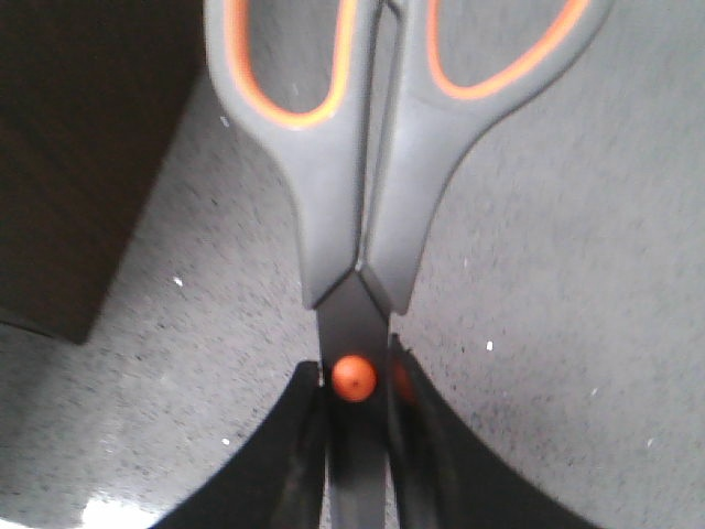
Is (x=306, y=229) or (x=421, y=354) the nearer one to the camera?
(x=306, y=229)

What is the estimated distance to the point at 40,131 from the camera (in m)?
0.24

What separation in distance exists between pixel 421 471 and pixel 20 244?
23.8 cm

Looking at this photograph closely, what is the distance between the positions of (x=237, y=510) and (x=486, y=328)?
1.099 ft

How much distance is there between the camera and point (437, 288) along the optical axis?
0.39 meters

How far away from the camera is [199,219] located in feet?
1.26

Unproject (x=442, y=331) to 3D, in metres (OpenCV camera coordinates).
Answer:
(0.065, 0.055, 0.376)

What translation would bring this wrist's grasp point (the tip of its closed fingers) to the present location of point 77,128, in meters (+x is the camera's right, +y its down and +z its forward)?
(-0.136, -0.092, 0.151)

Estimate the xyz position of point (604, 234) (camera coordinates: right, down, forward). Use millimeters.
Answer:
(194, -13, 415)

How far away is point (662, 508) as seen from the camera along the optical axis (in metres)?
0.35

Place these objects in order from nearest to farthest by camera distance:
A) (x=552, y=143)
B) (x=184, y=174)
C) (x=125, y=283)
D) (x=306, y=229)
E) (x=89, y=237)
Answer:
(x=306, y=229)
(x=89, y=237)
(x=125, y=283)
(x=184, y=174)
(x=552, y=143)

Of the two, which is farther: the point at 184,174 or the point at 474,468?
the point at 184,174

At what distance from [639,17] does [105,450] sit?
0.54m

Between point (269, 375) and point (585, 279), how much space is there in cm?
23.8

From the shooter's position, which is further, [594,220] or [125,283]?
[594,220]

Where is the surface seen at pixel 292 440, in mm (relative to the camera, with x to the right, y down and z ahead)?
(-8, 28, 81)

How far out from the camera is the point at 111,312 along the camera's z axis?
356mm

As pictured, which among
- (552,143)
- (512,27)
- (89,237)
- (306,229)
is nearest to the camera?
(306,229)

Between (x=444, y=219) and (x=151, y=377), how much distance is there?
230 mm

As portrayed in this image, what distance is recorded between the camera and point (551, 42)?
83 millimetres

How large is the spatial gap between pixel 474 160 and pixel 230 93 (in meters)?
0.36

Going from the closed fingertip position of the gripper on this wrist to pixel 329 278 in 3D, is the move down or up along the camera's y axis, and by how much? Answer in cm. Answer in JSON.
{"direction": "up", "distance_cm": 2.7}

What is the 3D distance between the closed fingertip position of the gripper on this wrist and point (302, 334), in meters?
0.25

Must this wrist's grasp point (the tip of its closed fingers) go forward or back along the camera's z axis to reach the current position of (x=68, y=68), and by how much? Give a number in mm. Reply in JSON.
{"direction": "forward", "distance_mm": 131}

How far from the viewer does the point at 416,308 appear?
380 millimetres

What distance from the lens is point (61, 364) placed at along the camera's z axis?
1.122ft

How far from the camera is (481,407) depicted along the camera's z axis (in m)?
0.36
